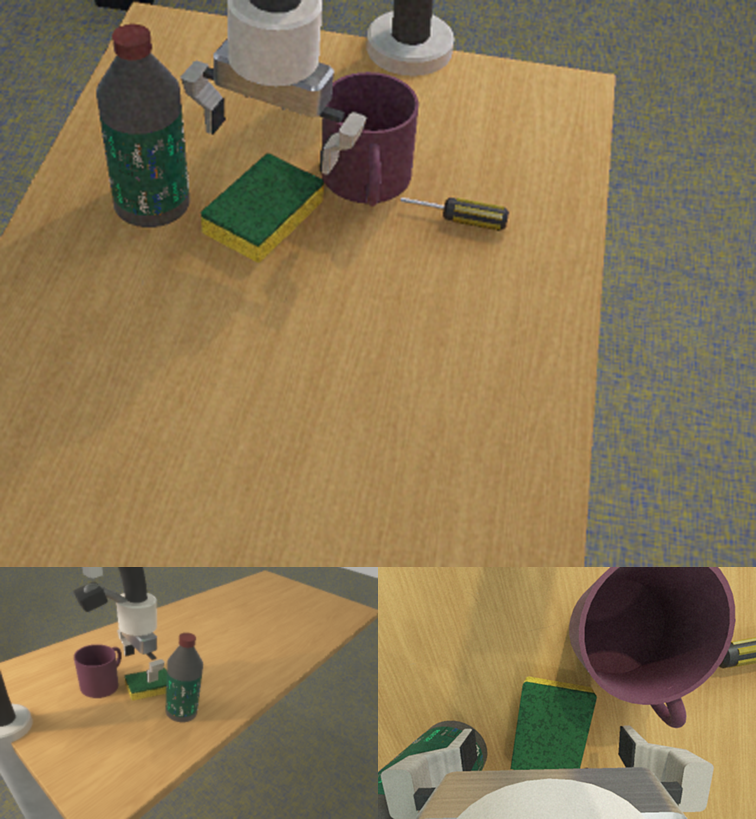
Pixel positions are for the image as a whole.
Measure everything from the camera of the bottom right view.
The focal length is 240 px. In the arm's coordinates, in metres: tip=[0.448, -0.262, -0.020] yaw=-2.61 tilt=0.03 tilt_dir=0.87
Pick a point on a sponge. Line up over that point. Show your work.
Sponge: pixel (552, 724)
Where the gripper would land: (549, 719)
Gap right in the picture ≈ 0.003 m
Gap up in the picture ≈ -0.005 m
Picture right, in the arm's axes = (cos(yaw), sin(yaw)) = (cos(-2.61), sin(-2.61)) = (-0.862, -0.507)
Picture up, in the arm's axes = (-sin(yaw), cos(yaw)) = (0.507, -0.862)
Move = gap right × picture right + gap up × picture up = 0.003 × (-0.862, -0.507) + (-0.005) × (0.507, -0.862) = (-0.005, 0.003) m
New position = tip + move = (0.448, -0.262) + (-0.005, 0.003) = (0.443, -0.259) m
Length of the move = √((-0.005)² + 0.003²) = 0.006 m
Already lined up (within 0.02 m)? 0.006 < 0.02, so yes
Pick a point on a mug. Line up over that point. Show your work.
Mug: pixel (655, 633)
Where the gripper would land: (549, 719)
Gap right in the picture ≈ 0.093 m
Gap up in the picture ≈ 0.069 m
Picture right, in the arm's axes = (cos(yaw), sin(yaw)) = (cos(-2.61), sin(-2.61)) = (-0.862, -0.507)
Picture up, in the arm's axes = (-sin(yaw), cos(yaw)) = (0.507, -0.862)
Move = gap right × picture right + gap up × picture up = 0.093 × (-0.862, -0.507) + 0.069 × (0.507, -0.862) = (-0.045, -0.107) m
New position = tip + move = (0.448, -0.262) + (-0.045, -0.107) = (0.403, -0.369) m
Length of the move = √((-0.045)² + (-0.107)²) = 0.116 m
Already lined up (within 0.02 m)? 0.116 ≥ 0.02, so no
